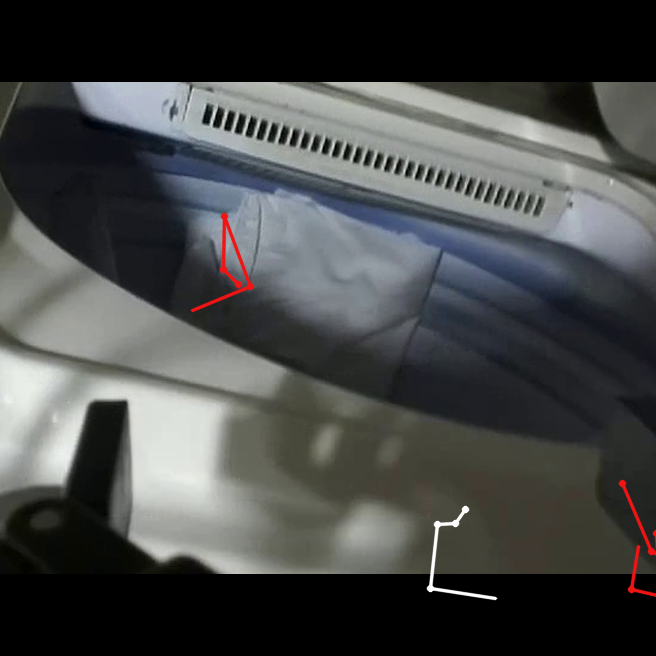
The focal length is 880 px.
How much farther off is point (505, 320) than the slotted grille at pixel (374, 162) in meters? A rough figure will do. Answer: 0.17 m
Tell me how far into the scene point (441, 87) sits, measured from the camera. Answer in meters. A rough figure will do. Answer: 1.15 m
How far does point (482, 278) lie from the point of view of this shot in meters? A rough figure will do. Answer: 0.87 m
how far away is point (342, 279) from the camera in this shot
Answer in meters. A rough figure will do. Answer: 0.93 m
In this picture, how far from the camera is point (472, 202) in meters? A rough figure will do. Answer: 0.75 m
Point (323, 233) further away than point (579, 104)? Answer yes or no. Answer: no
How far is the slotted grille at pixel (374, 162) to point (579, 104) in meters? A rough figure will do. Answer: 0.59 m
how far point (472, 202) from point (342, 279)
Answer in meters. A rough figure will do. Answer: 0.21 m
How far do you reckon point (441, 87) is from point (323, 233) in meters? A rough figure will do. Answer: 0.36 m
